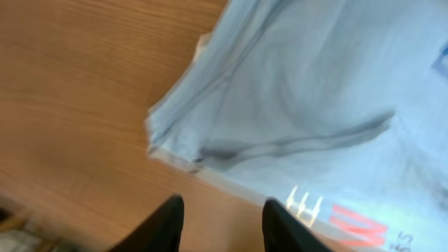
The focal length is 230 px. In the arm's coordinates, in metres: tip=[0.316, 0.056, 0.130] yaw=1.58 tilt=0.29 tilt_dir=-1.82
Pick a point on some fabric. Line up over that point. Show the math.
Fabric: pixel (305, 105)
Where the gripper would land: (264, 110)
Error right in the picture ≈ 0.037 m
Error up in the picture ≈ 0.009 m
Picture right, in the arm's axes = (cos(yaw), sin(yaw)) = (cos(1.58), sin(1.58)) = (-0.009, 1.000)
Picture up, in the arm's axes = (-sin(yaw), cos(yaw)) = (-1.000, -0.009)
Move = error right × picture right + error up × picture up = 0.037 × (-0.009, 1.000) + 0.009 × (-1.000, -0.009) = (-0.009, 0.037) m
Target = tip + move = (0.316, 0.056) + (-0.009, 0.037) = (0.307, 0.093) m
Distance to move = √((-0.009)² + 0.037²) = 0.038 m
Lined up before moving (within 0.02 m)? 0.038 ≥ 0.02, so no
